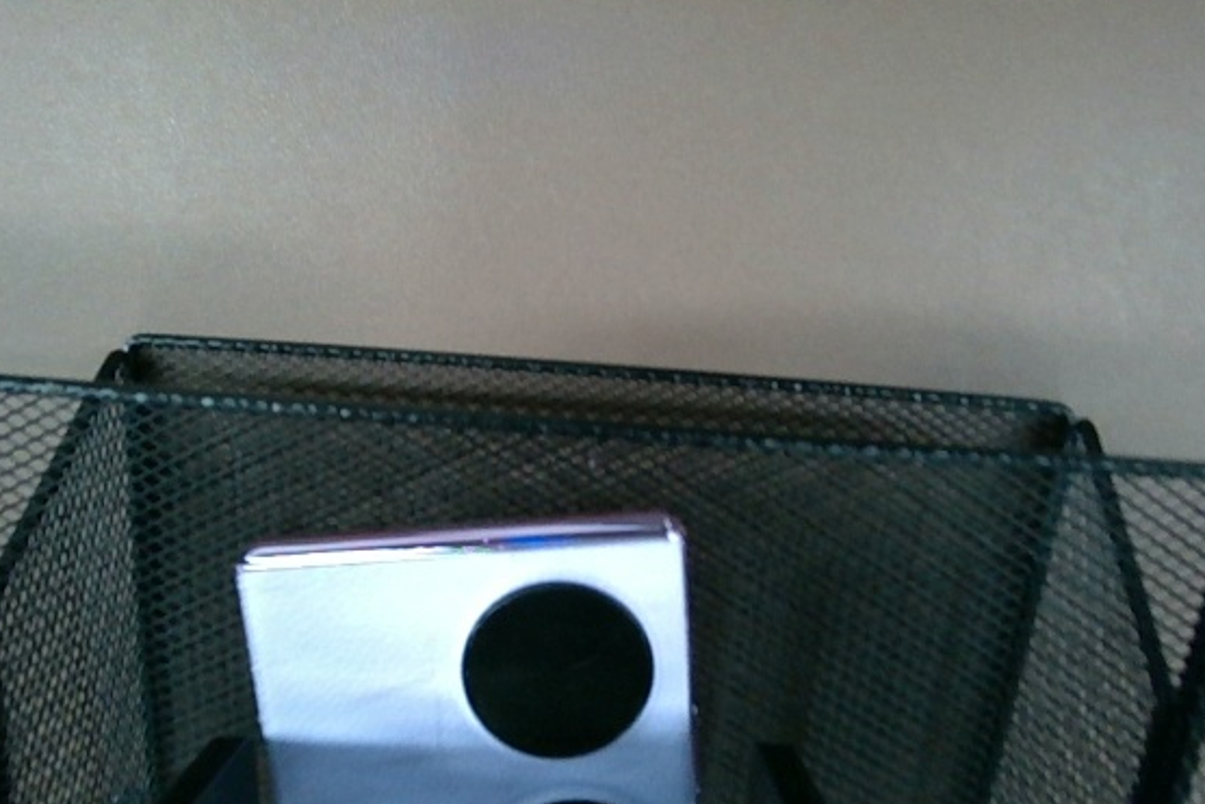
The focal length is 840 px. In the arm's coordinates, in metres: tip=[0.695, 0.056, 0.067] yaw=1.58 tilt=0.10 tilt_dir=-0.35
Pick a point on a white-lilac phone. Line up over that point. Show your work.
White-lilac phone: pixel (473, 770)
Where the gripper would land: (511, 763)
Error right in the image ≈ -0.004 m
Error up in the image ≈ 0.011 m
Image right, in the arm's axes = (cos(yaw), sin(yaw)) = (cos(1.58), sin(1.58)) = (-0.009, 1.000)
Image up, in the arm's axes = (-sin(yaw), cos(yaw)) = (-1.000, -0.009)
Move = error right × image right + error up × image up = -0.004 × (-0.009, 1.000) + 0.011 × (-1.000, -0.009) = (-0.011, -0.004) m
New position = tip + move = (0.695, 0.056) + (-0.011, -0.004) = (0.684, 0.052) m
Length of the move = √((-0.011)² + (-0.004)²) = 0.012 m
Lined up to begin with (within 0.02 m)? 0.012 < 0.02, so yes
